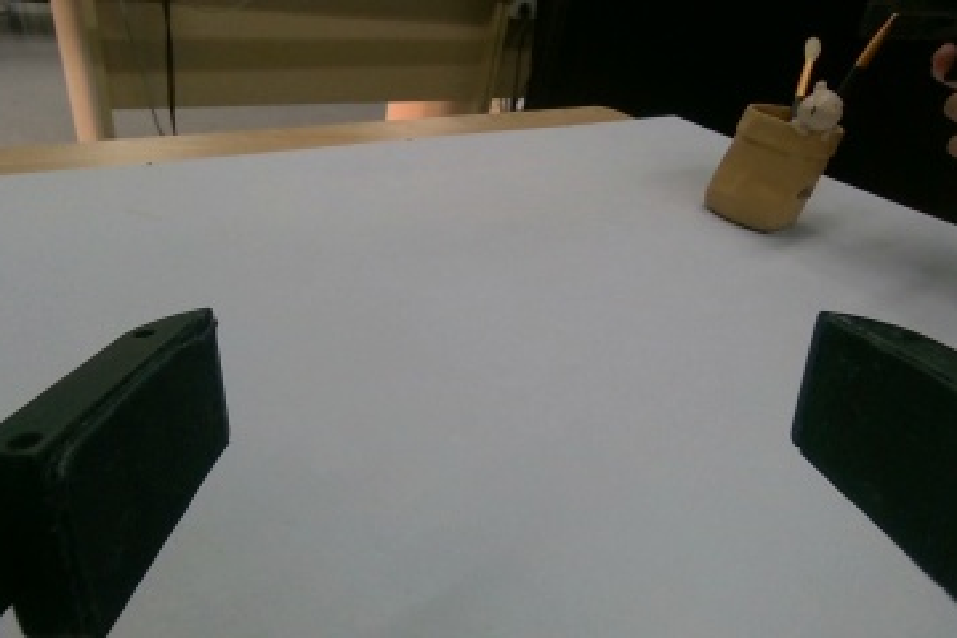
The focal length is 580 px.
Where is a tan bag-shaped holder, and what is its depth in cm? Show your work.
Position in the image: (774, 158)
Endpoints: (733, 147), (811, 186)
Size in the image = √((811 − 733)² + (186 − 147)²) = 87 px
Real size ≈ 6.2 cm
Depth = focal length × real size / size in the image = 580 × 6.2 / 87 = 41.3 cm
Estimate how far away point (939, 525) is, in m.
0.071
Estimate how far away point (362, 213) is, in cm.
35.2
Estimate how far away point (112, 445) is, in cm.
6.4
